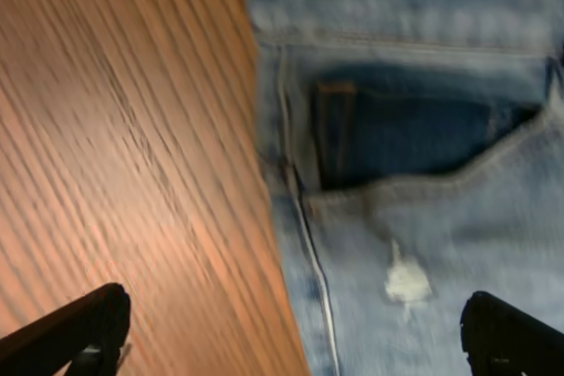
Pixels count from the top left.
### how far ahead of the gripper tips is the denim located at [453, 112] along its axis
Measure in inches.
2.6 in more.

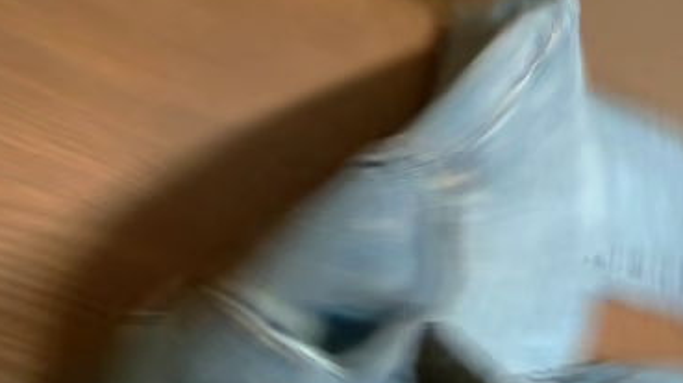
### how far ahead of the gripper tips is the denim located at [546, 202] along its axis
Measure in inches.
11.5 in more.

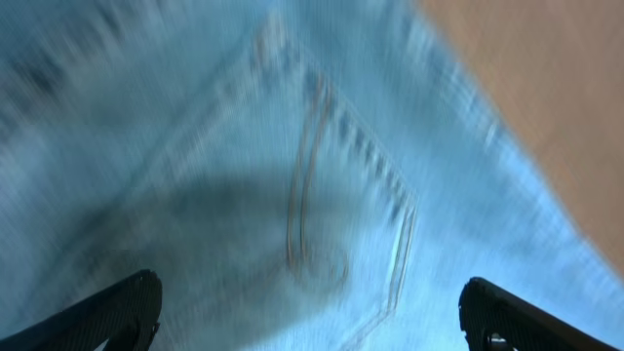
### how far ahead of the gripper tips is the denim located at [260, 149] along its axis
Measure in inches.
2.8 in more.

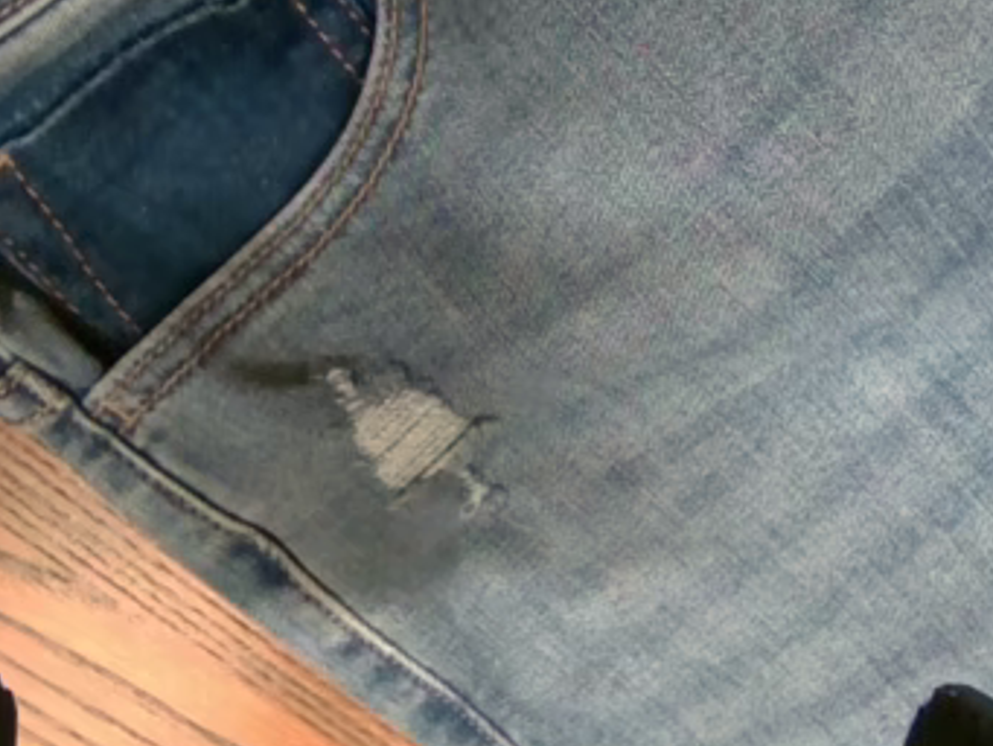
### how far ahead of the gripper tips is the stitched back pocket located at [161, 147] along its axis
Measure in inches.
3.8 in more.

